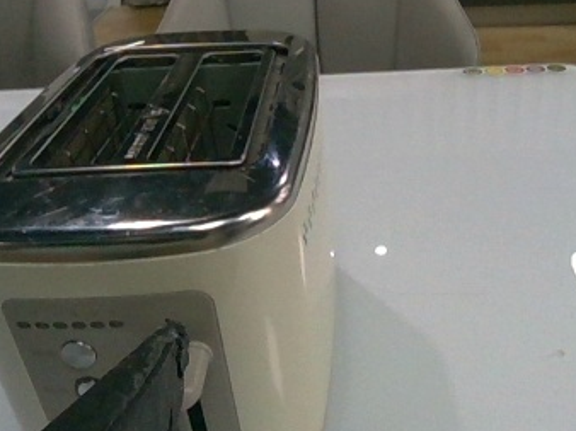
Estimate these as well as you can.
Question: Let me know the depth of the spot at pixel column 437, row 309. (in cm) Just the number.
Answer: 49.5

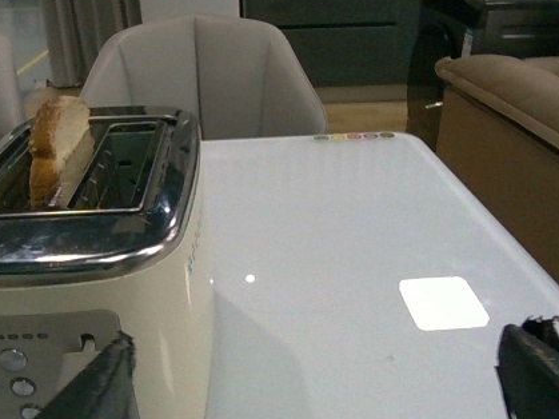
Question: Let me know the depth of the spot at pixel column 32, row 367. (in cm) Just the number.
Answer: 27.1

